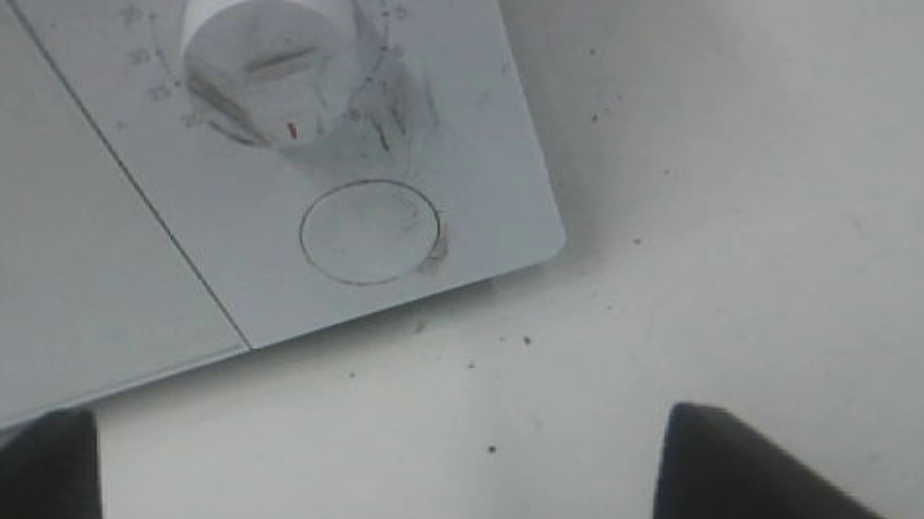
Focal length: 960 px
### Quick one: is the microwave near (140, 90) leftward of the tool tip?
yep

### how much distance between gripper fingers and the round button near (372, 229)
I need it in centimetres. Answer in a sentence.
The round button near (372, 229) sits 13.7 centimetres from the gripper's fingertips.

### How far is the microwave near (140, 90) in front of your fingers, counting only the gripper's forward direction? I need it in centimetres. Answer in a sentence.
Along the tool axis, the microwave near (140, 90) sits beyond the tool tip by 11.7 centimetres.

